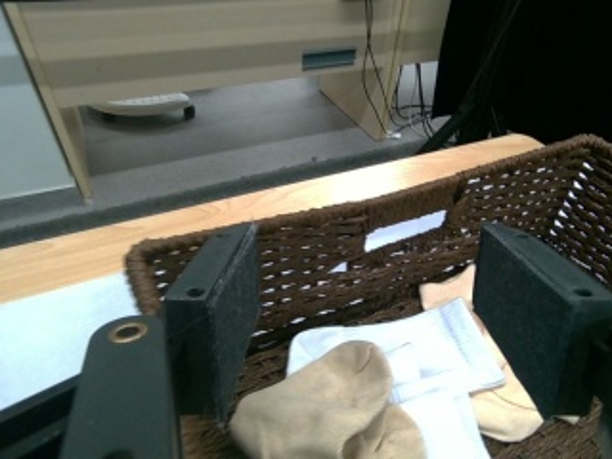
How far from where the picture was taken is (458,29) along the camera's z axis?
1424 millimetres

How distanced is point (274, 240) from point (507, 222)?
0.227 metres

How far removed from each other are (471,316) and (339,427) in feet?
0.506

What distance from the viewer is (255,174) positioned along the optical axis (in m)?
1.589

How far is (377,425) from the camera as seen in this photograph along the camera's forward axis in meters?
0.231

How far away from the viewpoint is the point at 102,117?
1889 mm

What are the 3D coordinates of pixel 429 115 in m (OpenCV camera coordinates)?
(0.560, -0.515, 1.855)

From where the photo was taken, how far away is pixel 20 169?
130.2 cm

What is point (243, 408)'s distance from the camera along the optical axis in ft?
0.802

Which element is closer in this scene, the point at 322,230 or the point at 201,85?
the point at 322,230

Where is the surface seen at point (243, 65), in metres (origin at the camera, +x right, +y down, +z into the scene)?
(-0.207, -0.550, 1.404)

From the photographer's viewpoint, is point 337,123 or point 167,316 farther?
point 337,123

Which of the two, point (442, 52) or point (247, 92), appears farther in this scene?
point (247, 92)

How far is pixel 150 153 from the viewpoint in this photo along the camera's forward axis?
5.507ft

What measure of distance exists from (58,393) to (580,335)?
0.273 ft

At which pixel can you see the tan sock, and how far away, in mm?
(329, 406), 223 mm

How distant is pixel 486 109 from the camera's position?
56.77 inches

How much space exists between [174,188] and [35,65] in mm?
537

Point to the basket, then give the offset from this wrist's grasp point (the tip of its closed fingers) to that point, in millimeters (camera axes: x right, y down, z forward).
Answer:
(590, 203), offset (241, -31, 247)
